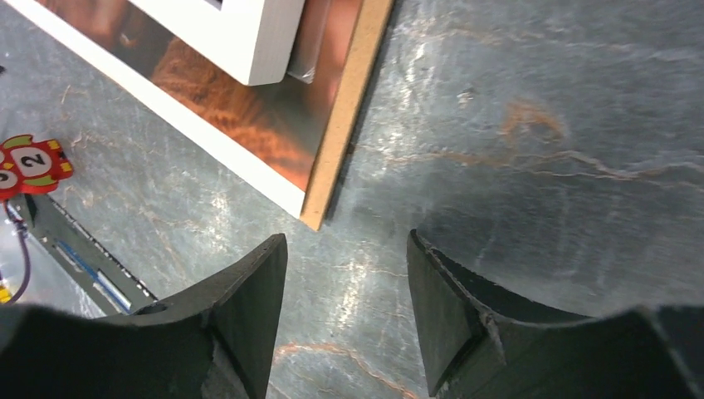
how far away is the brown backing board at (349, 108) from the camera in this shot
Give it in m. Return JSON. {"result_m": 0.144}
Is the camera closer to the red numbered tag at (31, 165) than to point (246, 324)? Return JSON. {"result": false}
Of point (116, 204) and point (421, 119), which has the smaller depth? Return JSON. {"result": "point (421, 119)"}
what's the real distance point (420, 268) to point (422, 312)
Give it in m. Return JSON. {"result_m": 0.014}
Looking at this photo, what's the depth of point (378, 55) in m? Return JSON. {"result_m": 0.134}
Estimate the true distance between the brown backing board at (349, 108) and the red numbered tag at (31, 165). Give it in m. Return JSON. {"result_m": 0.354}
